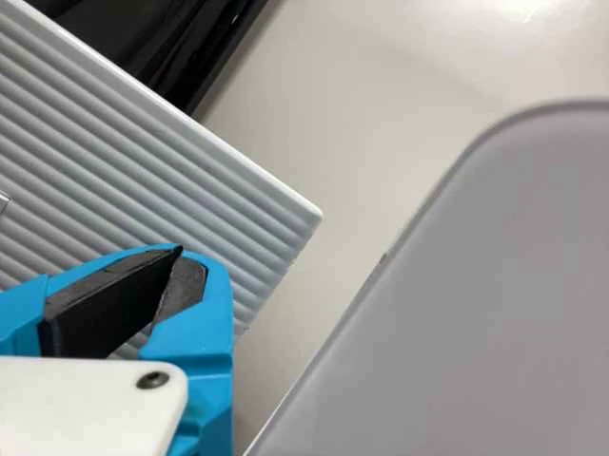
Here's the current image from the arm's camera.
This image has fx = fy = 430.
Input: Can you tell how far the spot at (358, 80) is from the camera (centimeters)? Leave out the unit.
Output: 78.7
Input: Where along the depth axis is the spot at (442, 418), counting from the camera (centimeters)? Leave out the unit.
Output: 13.1
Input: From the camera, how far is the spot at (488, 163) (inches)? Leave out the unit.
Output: 5.1
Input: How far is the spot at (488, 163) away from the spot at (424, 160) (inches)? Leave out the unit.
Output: 24.2
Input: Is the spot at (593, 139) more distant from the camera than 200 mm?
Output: No
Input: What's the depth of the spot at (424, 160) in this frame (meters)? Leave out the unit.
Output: 0.721
